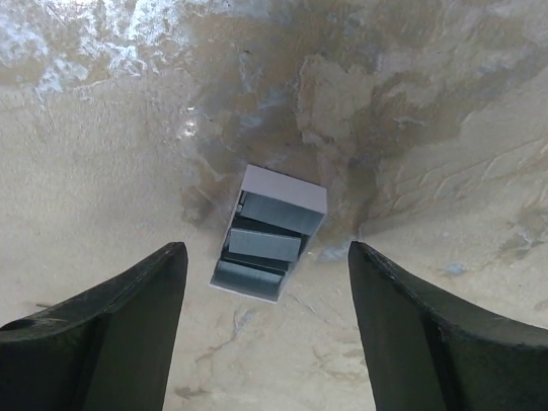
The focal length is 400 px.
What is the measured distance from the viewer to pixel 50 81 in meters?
0.125

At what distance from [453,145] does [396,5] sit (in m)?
0.049

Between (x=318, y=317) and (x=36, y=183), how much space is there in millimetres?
136

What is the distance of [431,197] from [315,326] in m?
0.091

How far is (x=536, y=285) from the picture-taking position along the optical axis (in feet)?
0.549

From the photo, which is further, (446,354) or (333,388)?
(333,388)

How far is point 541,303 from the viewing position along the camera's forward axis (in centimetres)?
17.4

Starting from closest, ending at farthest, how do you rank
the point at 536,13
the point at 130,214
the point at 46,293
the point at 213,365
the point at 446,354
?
the point at 446,354 < the point at 536,13 < the point at 130,214 < the point at 46,293 < the point at 213,365

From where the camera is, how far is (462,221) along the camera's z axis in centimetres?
14.8

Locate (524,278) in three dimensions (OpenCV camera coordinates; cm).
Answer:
(10.4, 3.1, 16.5)

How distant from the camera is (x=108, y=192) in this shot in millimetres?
153

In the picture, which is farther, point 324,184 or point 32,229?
point 32,229

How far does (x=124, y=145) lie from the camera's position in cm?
13.9

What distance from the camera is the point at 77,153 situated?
14.3 cm

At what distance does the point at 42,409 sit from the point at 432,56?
0.120 meters

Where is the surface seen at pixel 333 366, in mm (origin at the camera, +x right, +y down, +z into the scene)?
(33, 90, 221)

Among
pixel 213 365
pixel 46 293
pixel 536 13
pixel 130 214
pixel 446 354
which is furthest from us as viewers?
pixel 213 365

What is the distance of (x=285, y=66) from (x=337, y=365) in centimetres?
16.9

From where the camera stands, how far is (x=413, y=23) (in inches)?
4.19

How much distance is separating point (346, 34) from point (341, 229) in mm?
73

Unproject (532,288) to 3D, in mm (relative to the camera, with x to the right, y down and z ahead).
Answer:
(110, 35, 168)

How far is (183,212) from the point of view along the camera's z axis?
6.16 inches
